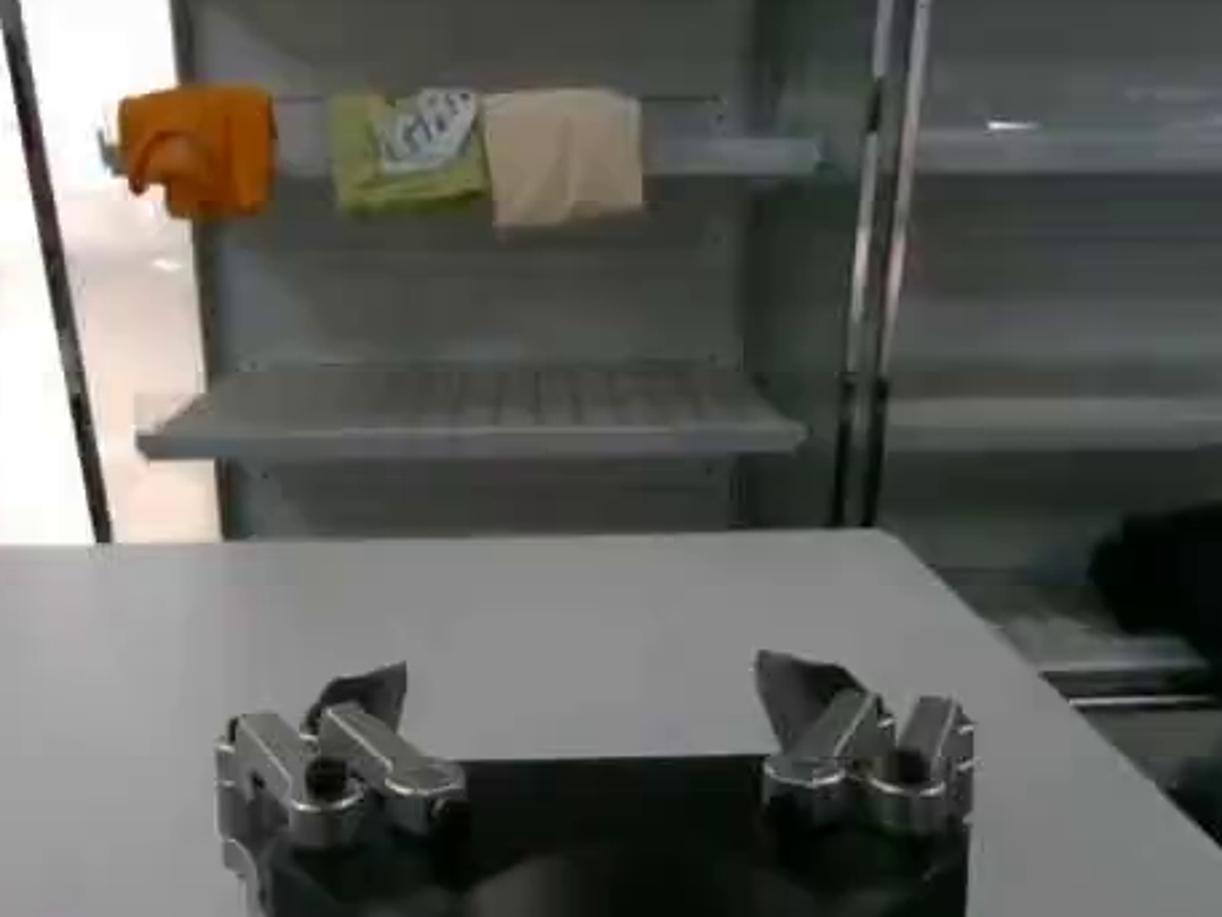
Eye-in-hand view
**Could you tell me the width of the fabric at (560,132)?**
The fabric at (560,132) is approximately 18.5 cm in width.

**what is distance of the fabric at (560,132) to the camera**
The estimated depth of the fabric at (560,132) from the camera is 108.9 cm.

